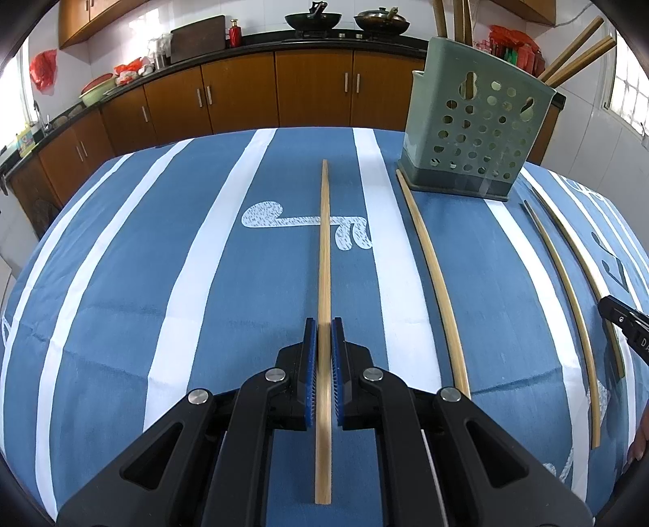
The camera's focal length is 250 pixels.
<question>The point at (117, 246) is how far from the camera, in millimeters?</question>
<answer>That's 169 mm.</answer>
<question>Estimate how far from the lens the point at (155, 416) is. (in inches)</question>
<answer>Looks like 3.6 in.</answer>
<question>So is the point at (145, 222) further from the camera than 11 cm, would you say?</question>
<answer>yep</answer>
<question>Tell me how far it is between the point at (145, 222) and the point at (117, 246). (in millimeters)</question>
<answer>The distance is about 36 mm.</answer>
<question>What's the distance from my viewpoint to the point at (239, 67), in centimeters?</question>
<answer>89.2 cm.</answer>
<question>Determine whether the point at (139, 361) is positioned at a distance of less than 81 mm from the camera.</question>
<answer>nope</answer>
